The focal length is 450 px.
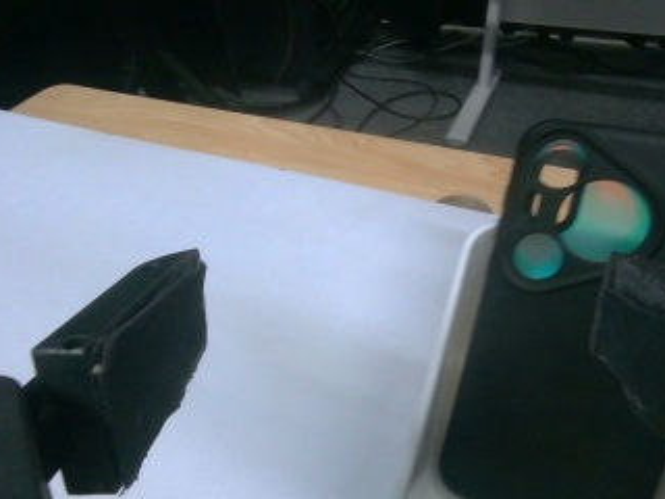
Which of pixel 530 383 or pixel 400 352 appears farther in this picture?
pixel 400 352

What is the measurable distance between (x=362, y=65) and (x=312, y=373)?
1.819m

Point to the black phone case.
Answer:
(580, 344)

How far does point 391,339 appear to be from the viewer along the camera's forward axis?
0.266 meters

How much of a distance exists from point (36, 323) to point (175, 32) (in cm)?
137.7

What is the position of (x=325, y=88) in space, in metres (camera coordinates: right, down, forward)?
(-0.026, -0.619, 1.736)

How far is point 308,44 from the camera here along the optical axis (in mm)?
1521

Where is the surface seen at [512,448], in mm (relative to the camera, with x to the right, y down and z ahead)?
(74, 82, 182)

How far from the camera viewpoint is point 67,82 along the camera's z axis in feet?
4.436

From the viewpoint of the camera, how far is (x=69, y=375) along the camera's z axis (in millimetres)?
61

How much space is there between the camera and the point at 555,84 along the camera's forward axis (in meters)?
1.627

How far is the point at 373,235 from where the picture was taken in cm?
32.4

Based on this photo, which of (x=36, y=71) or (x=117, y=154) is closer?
(x=117, y=154)

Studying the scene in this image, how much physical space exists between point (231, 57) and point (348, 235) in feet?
4.505

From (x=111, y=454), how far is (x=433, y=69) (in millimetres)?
1930

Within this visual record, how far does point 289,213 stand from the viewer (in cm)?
35.1

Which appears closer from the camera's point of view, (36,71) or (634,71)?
(36,71)

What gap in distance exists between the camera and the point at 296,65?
61.09 inches
